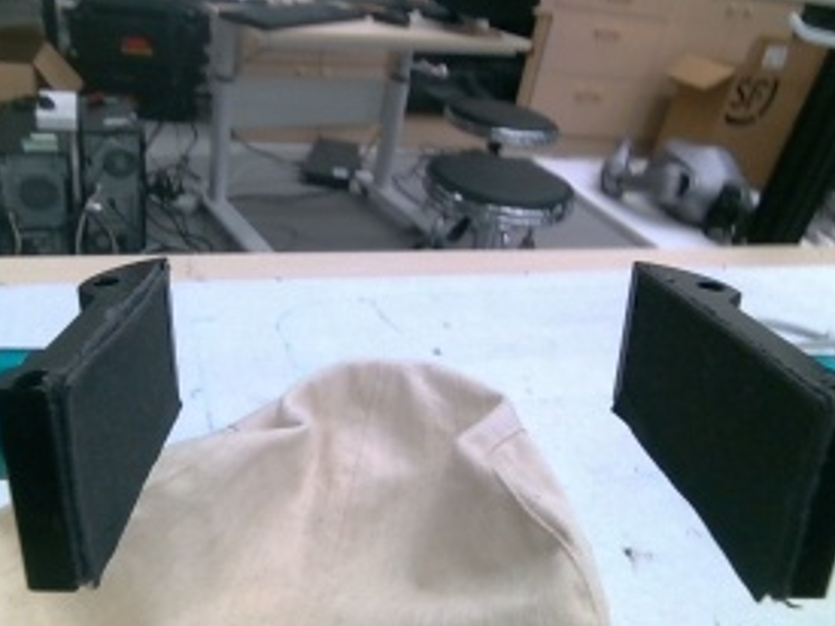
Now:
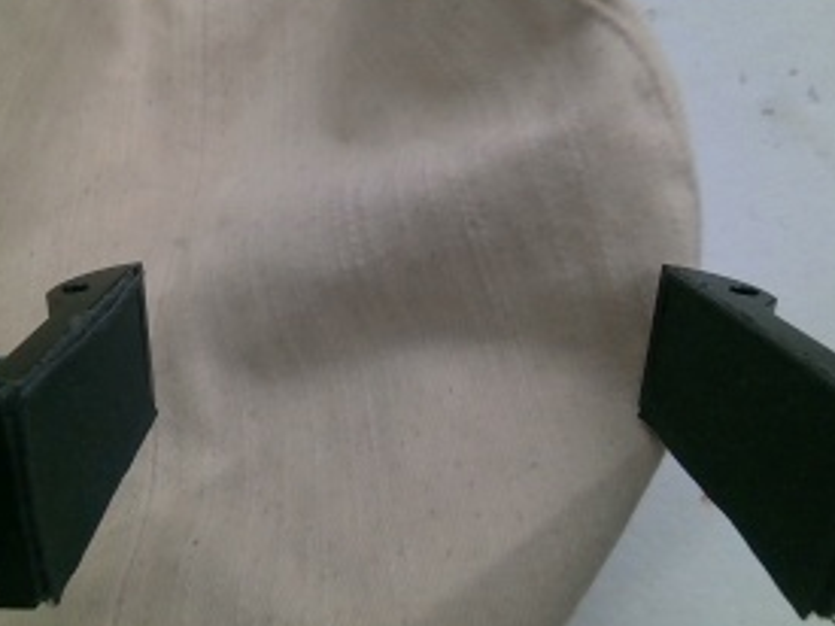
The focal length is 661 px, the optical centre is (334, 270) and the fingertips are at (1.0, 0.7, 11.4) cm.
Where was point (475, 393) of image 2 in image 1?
out of view
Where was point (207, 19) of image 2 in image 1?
[353, 490]
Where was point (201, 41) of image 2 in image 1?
[346, 502]
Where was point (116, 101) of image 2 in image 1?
[287, 527]
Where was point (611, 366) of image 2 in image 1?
out of view
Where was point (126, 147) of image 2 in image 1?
[285, 557]
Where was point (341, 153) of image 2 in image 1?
[417, 594]
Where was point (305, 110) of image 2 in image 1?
[399, 561]
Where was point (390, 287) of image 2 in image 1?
out of view
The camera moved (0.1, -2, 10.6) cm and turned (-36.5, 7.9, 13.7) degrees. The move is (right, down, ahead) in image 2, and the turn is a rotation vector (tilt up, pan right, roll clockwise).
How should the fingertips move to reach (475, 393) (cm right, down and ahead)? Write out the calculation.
Same point in image 1: out of view, so can't triangulate
Depth by eye ~ 10.9 cm
Right of the camera = (x - centre x) * depth / focal length = (475 - 334) * 10.9 / 661 = 2.3 cm
Down from the camera = (y - centre y) * depth / focal length = (393 - 270) * 10.9 / 661 = 2.0 cm
Offset = (right, down, depth) - fingertips = (2.3, 2.0, 10.9) - (1.0, 0.7, 11.4) = (1.3, 1.3, -0.5) cm
Would the fingertips close on that exact spot? maybe
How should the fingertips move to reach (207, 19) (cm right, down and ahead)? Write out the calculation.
Same point in image 1: (353, 490)
Lens distortion: small
With the camera's turn undone = (353, 490) rotated by (36.5, -7.9, -13.7) degrees = (259, 58)
Parallax in x = 259 - 207 = 52 px
Pixels from centre = 259 - 334 = -75 px
Depth = (focal length * move right - pixels from centre * move ahead) / parallax = (661 * 0.1 - (-75) * 10.6) / 52 = (66.1 - (-795)) / 52 = 861.1 / 52 = 16.6 cm
Right of the camera = (x - centre x) * depth / focal length = (207 - 334) * 16.6 / 661 = -3.2 cm
Down from the camera = (y - centre y) * depth / focal length = (19 - 270) * 16.6 / 661 = -6.3 cm
Offset = (right, down, depth) - fingertips = (-3.2, -6.3, 16.6) - (1.0, 0.7, 11.4) = (-4.2, -7.0, 5.2) cm
Would the fingertips close on that exact spot? no
